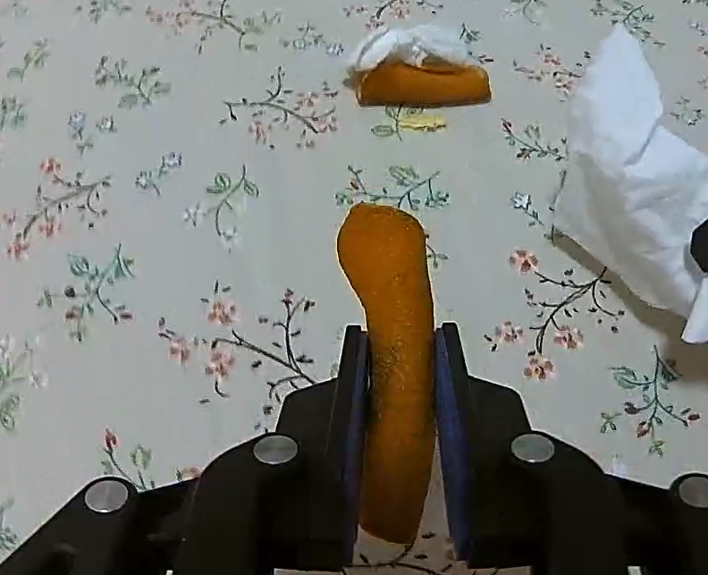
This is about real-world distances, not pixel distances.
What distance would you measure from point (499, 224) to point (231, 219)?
109 millimetres

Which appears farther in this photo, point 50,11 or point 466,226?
point 50,11

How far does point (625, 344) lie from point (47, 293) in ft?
0.75

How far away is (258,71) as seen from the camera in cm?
25.9

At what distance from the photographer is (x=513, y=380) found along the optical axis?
18.9 centimetres

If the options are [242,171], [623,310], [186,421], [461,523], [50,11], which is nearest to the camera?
[461,523]

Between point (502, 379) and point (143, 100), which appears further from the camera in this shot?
point (143, 100)

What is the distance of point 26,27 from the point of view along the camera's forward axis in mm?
274

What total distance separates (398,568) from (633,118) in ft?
0.52

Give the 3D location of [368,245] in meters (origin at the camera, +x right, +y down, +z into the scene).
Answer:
(0.004, -0.010, 0.134)

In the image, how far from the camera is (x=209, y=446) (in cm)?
17.7

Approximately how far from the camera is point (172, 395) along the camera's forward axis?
184mm

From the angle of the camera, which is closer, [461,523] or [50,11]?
[461,523]

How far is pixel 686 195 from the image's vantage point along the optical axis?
13.9 cm

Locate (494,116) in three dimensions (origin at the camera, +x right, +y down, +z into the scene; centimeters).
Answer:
(6.7, -8.1, 24.8)

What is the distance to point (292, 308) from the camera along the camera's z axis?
0.662ft

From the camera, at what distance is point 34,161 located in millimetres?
229

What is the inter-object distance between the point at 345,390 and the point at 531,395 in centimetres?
10.7

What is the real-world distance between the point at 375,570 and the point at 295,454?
0.10 meters

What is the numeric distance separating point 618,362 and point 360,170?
0.13 m

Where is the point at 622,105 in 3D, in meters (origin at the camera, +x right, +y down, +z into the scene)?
(0.082, -0.054, 0.148)

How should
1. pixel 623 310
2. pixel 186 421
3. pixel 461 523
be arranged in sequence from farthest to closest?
pixel 623 310
pixel 186 421
pixel 461 523

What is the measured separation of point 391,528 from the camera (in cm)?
11.6
